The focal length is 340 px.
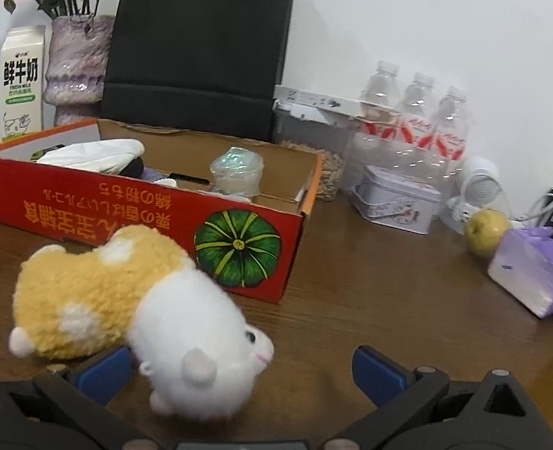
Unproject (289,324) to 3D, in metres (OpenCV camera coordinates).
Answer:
(0.009, 0.067, 0.224)

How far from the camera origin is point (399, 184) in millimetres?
427

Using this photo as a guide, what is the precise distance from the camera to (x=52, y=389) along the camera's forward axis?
0.208ft

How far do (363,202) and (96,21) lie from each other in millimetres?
470

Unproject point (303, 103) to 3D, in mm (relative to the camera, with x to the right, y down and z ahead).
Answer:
(37, -160, 431)

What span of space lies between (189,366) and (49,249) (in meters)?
0.103

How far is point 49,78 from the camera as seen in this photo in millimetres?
413

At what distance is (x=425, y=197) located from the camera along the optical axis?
43.3 centimetres

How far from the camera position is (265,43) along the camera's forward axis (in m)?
0.392

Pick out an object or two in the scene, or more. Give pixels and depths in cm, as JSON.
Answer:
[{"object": "tin", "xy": [396, 206], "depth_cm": 43.4}, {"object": "pear", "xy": [486, 231], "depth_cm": 39.6}]

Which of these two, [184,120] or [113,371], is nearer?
[113,371]

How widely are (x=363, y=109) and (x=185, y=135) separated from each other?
0.229m

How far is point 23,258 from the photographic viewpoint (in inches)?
8.69

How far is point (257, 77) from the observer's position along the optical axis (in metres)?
0.412

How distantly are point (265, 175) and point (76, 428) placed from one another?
1.297ft

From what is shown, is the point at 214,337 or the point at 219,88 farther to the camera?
the point at 219,88

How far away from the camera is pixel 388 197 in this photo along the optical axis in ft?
1.419

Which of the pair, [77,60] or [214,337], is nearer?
[214,337]
